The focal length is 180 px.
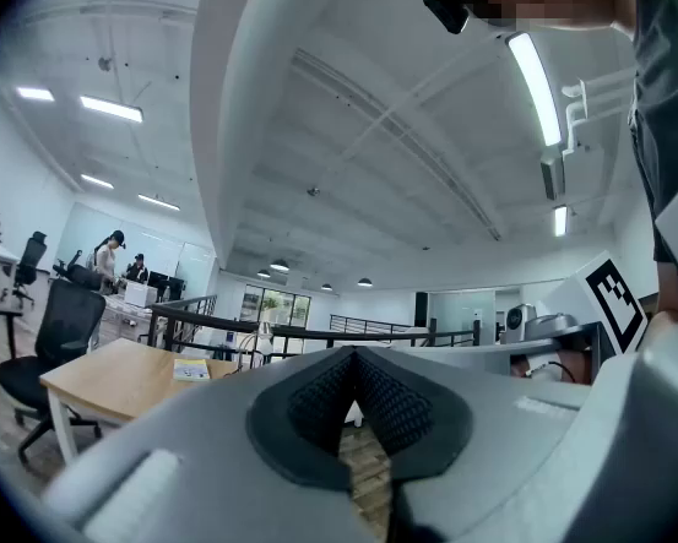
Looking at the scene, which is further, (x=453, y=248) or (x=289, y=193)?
(x=453, y=248)

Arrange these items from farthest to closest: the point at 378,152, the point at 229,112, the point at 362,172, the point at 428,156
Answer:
the point at 362,172
the point at 378,152
the point at 428,156
the point at 229,112

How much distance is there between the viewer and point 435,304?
6.715m

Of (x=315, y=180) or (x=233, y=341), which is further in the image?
(x=233, y=341)

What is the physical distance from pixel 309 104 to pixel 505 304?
7805 millimetres

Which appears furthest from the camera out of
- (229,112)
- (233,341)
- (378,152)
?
(233,341)

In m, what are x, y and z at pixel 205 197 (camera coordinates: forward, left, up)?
(1.730, 1.503, 0.786)

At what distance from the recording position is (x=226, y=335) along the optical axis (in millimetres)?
7157

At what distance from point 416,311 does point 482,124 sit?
6.073m

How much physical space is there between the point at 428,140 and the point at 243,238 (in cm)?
678.8

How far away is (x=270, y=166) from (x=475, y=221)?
491.4cm

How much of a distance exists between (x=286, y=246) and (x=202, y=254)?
10.297 ft

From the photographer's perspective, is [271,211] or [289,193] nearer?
[289,193]

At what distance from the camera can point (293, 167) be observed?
10.392 ft

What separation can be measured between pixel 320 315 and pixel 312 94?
23.710 ft

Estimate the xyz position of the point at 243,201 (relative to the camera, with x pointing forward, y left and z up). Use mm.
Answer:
(4474, 2589, 1828)

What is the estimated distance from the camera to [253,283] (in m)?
7.329

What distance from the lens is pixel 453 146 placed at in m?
1.959

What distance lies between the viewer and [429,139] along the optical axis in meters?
1.860

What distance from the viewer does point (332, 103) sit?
1832 millimetres

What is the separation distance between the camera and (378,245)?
6.336 metres

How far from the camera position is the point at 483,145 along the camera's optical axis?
1.813 metres

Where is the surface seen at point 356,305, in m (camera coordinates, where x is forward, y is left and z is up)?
(7.539, -0.696, -1.421)
